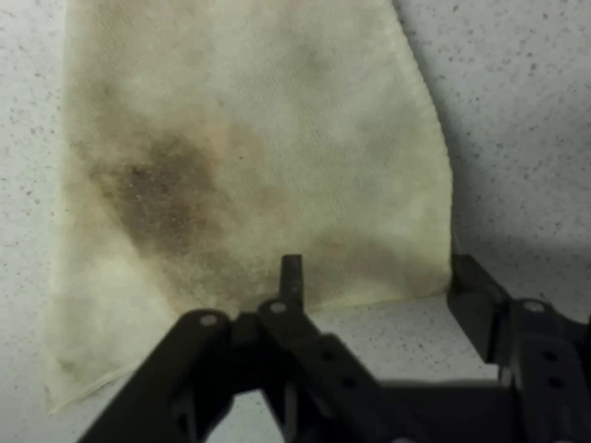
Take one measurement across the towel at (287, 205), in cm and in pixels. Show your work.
True span ≈ 19.0 cm
Edge pixels: (57, 205), (450, 205)
Span in the image = 450 - 57 = 393 px
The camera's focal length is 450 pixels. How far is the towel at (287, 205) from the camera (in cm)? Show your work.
Distance = focal length · true span / span in the image = 450 · 19.0 / 393 = 21.8 cm
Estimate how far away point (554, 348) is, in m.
0.098
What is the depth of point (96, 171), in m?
0.217
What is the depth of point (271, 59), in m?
0.182
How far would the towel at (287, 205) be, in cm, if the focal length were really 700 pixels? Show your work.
Distance = focal length · true span / span in the image = 700 · 19.0 / 393 = 33.8 cm
